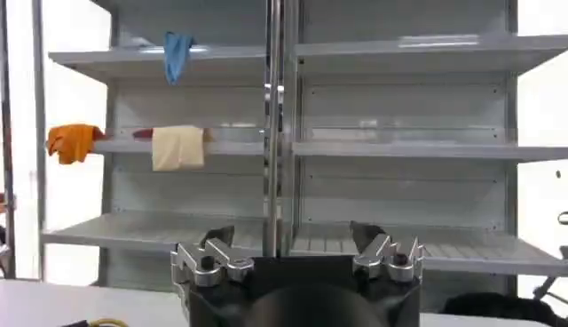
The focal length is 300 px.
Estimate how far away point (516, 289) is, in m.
1.22
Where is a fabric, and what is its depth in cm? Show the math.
Pixel: (72, 139)
Edge pixels: (75, 124), (75, 161)
Size in the image = 161 - 124 = 37 px
Real size ≈ 13.8 cm
Distance from the camera = focal length × real size / size in the image = 300 × 13.8 / 37 = 111.9 cm
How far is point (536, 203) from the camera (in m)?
1.22
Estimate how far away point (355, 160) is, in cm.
131.5
